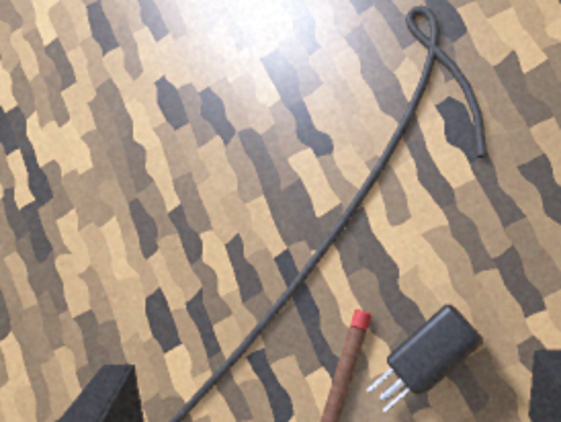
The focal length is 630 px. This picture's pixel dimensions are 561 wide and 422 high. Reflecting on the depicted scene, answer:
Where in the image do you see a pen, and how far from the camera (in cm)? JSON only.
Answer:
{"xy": [338, 390], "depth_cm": 33.1}

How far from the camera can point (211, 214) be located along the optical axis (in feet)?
1.30

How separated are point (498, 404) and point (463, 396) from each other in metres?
0.02

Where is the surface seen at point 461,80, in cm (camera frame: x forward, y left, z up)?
(35.0, -10.0, 7.1)

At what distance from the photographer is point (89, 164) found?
1.444ft

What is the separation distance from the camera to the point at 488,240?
1.078 ft

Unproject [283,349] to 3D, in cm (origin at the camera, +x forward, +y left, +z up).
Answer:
(35.8, -0.2, -7.9)

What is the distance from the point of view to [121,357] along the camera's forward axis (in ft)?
1.30

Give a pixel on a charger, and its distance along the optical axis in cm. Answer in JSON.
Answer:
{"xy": [430, 353], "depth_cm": 29.3}

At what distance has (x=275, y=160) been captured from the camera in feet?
1.27

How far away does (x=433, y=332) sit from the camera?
0.29 metres

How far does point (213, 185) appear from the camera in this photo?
0.40m

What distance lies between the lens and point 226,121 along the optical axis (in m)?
0.41
